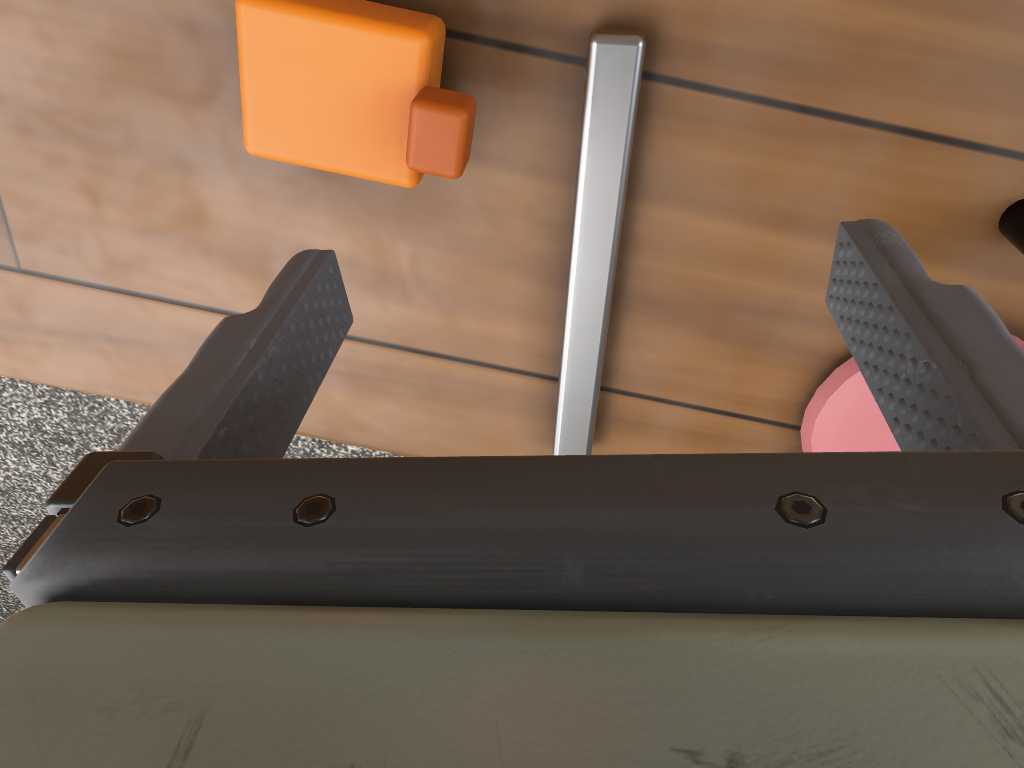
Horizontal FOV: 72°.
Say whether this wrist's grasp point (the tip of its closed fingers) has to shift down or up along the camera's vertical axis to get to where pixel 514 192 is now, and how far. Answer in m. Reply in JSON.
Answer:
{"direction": "up", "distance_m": 0.046}

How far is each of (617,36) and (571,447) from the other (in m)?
0.170

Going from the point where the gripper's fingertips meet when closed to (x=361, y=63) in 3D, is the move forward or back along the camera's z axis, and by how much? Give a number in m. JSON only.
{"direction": "forward", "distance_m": 0.051}

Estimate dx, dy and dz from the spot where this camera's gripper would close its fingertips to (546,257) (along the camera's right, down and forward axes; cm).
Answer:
(-0.1, -2.5, 11.4)

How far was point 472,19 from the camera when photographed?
22.7 cm

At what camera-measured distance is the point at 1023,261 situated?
25.7 centimetres

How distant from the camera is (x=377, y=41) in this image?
20.8 cm

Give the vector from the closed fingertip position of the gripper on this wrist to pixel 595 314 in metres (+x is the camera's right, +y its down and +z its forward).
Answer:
(0.018, -0.002, 0.114)

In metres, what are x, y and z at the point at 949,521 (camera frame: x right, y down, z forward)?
(0.041, 0.013, 0.066)

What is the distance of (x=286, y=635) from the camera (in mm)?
63

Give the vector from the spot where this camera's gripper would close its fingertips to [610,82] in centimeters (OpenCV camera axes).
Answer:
(1.7, -7.1, 6.2)

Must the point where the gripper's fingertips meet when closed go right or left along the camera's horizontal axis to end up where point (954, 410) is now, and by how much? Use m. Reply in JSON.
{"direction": "right", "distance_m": 0.049}

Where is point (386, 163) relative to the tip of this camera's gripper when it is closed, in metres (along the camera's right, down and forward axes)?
(-0.056, -0.047, 0.069)

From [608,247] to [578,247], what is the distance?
1.1cm

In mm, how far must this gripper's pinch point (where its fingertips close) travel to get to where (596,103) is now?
94

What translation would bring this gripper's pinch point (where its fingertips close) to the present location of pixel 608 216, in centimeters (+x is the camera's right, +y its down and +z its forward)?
(2.0, -3.5, 8.9)

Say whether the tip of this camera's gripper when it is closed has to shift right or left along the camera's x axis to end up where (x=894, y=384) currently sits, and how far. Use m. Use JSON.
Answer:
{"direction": "right", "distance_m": 0.050}

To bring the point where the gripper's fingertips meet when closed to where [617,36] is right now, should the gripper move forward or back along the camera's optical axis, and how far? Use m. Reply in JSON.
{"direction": "forward", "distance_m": 0.055}

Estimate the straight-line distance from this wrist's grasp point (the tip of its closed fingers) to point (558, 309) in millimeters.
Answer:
128
